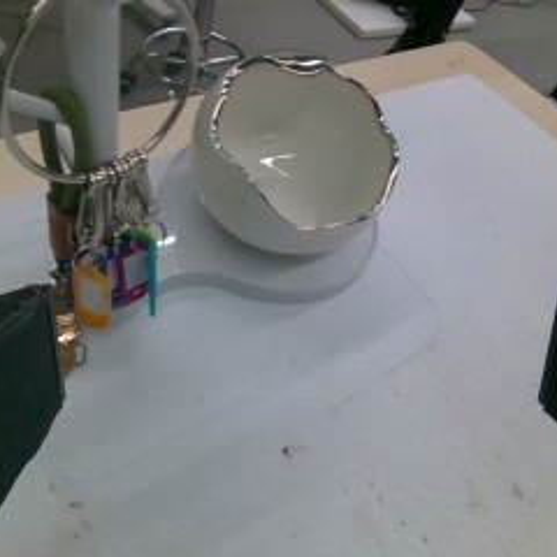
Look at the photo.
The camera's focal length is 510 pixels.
1. Which one is more distant from the lens: the white egg-shaped bowl or the white post at (x=91, y=38)?
white egg-shaped bowl
2. Give me the width of the white egg-shaped bowl, please. (Unit: centimetres) Round it. Digits only.
13
3. Between the white egg-shaped bowl at (x=295, y=154) and the white post at (x=91, y=38), how far is it in centimetres? Round it. Digits only.
21
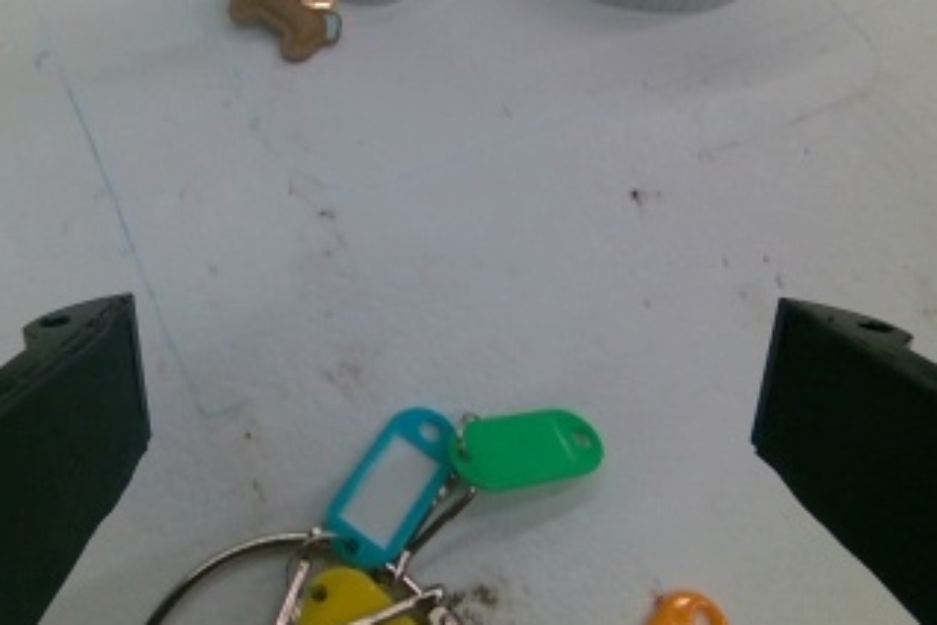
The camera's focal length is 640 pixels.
4. Give me the width of the green tag, please. (Unit: centimetres) Round it. Digits only.
2
